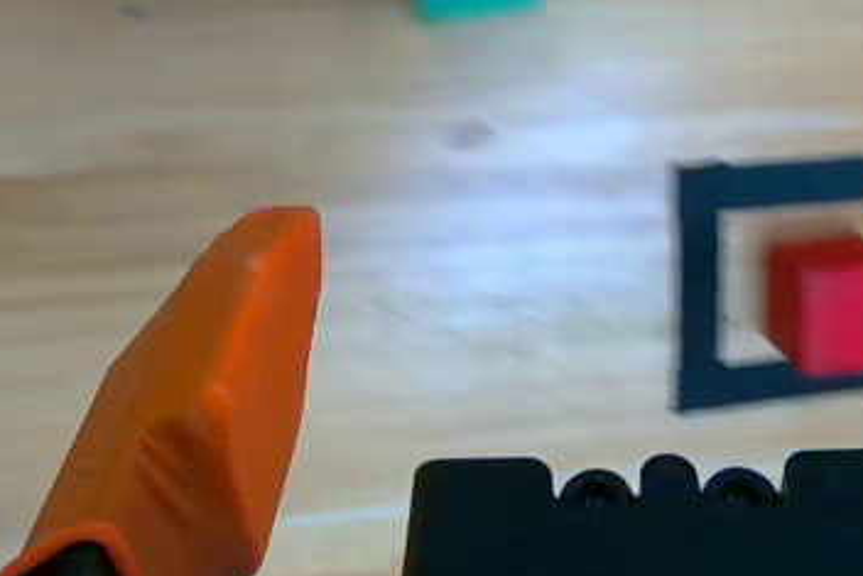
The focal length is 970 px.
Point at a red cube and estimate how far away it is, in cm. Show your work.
Location: (832, 327)
Edge pixels: (821, 239), (838, 375)
Size in the image = sqrt((838 - 821)**2 + (375 - 239)**2) = 137 px
Actual size ~ 5.3 cm
Depth = focal length * actual size / size in the image = 970 * 5.3 / 137 = 37.5 cm
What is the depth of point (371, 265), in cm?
35.8
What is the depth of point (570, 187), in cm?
36.5
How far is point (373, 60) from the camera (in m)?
0.344
